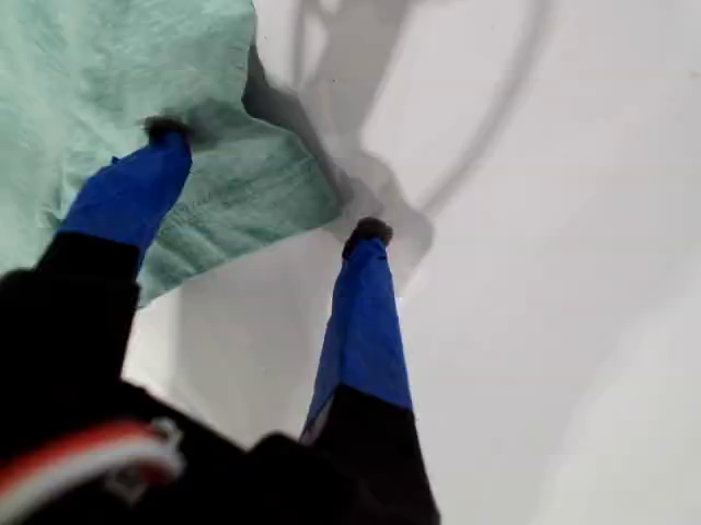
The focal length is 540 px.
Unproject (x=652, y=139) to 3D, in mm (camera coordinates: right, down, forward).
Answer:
(84, -34, 149)

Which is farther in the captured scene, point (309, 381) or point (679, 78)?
point (309, 381)

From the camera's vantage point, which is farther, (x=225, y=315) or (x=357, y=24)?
(x=225, y=315)

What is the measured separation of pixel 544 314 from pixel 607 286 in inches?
0.83

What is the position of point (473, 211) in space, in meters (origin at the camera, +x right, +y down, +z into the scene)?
(0.040, -0.016, 0.168)

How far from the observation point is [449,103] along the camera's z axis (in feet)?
0.506

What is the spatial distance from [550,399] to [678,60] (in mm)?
119

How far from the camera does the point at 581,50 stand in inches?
5.57

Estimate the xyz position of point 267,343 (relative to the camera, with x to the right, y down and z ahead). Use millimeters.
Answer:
(-32, 33, 213)

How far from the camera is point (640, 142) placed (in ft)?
0.490

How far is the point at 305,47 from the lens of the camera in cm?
15.6

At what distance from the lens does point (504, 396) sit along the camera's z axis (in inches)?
7.93

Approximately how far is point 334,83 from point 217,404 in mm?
148

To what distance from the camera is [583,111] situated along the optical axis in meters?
0.148

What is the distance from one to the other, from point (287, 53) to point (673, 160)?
0.370ft

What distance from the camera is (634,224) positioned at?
0.161 meters

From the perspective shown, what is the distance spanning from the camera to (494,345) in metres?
0.191

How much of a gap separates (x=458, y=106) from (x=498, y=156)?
1.9 centimetres

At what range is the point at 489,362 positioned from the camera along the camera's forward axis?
0.195m

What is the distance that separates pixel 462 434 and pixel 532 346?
0.051 metres
